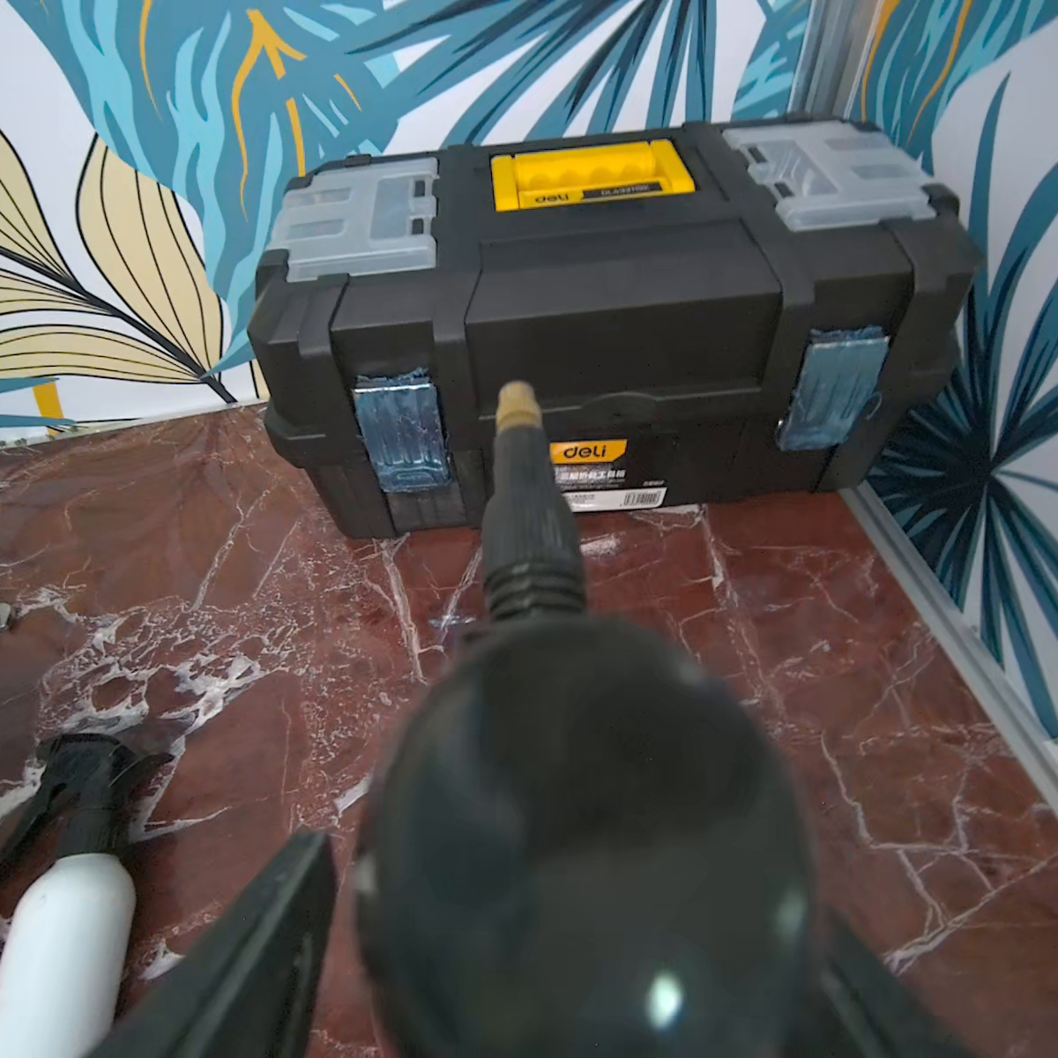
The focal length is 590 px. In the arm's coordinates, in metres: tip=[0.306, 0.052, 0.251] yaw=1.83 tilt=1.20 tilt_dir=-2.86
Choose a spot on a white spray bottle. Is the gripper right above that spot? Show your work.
White spray bottle: at (65, 949)
Where the gripper would land: (558, 1012)
Offset right in the picture ≈ -0.216 m
Offset up in the picture ≈ 0.015 m
Picture right, in the arm's axes = (cos(yaw), sin(yaw)) = (cos(1.83), sin(1.83)) = (-0.256, 0.967)
Picture up, in the arm's axes = (-sin(yaw), cos(yaw)) = (-0.967, -0.256)
Move = offset right × picture right + offset up × picture up = -0.216 × (-0.256, 0.967) + 0.015 × (-0.967, -0.256) = (0.041, -0.213) m
Goal = tip + move = (0.306, 0.052) + (0.041, -0.213) = (0.347, -0.161) m
Length of the move = √(0.041² + (-0.213)²) = 0.217 m
Lined up (within 0.02 m)? 0.217 ≥ 0.02, so no
